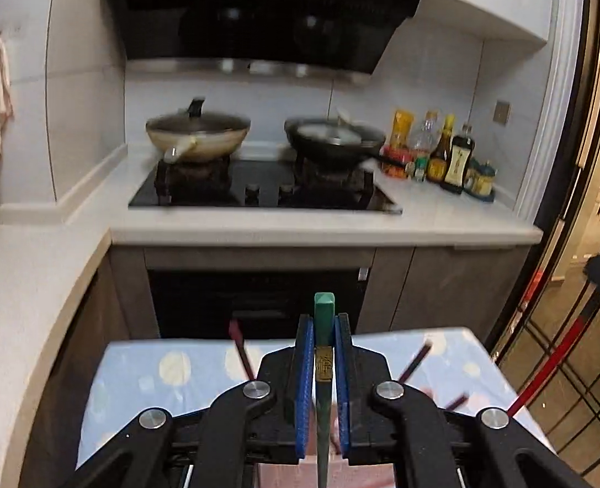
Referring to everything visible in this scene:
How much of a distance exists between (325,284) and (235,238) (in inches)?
11.33

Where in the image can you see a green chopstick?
(321,440)

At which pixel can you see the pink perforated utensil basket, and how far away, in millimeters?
(290, 479), 286 millimeters

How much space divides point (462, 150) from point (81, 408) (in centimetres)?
134.6

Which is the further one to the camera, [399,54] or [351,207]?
[399,54]

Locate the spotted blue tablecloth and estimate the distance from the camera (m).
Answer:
(146,374), 0.454 m

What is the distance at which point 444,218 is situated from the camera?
3.141 feet

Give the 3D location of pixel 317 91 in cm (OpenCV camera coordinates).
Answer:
(5.9, -57.8, 119.6)

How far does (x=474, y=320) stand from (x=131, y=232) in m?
1.18

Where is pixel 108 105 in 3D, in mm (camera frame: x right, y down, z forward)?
(-642, -448, 927)

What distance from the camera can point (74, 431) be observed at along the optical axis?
450 mm

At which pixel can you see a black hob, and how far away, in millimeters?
[262,192], 975 millimeters

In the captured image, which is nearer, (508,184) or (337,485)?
(337,485)

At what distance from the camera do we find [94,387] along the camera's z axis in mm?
414

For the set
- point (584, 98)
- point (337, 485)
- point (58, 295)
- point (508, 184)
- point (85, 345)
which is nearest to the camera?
point (337, 485)

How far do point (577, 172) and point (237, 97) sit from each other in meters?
1.26

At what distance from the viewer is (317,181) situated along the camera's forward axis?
1054mm

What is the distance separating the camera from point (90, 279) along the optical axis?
59.7cm

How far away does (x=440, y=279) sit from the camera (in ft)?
3.23

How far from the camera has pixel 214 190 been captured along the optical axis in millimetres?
943

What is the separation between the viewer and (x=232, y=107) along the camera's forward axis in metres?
1.18
